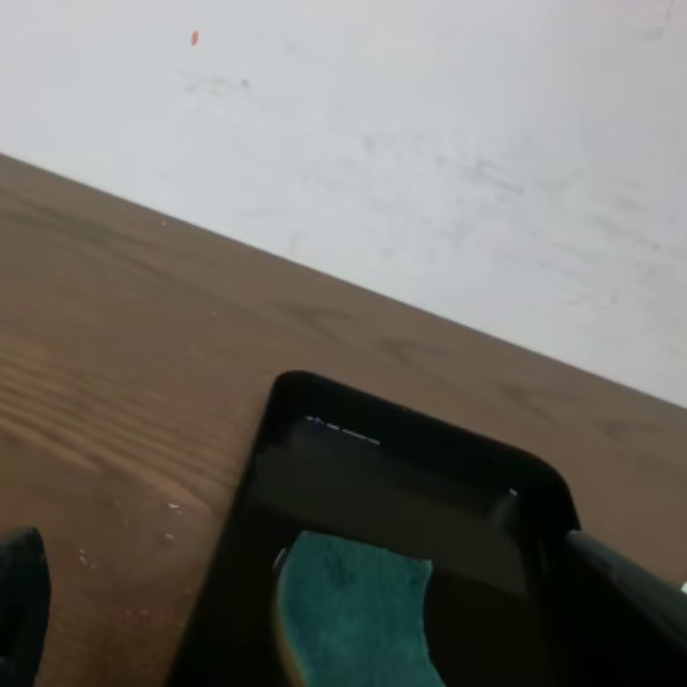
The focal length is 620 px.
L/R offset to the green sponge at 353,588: right: 2.4 centimeters
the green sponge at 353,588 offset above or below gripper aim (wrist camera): down: 14.4 centimeters
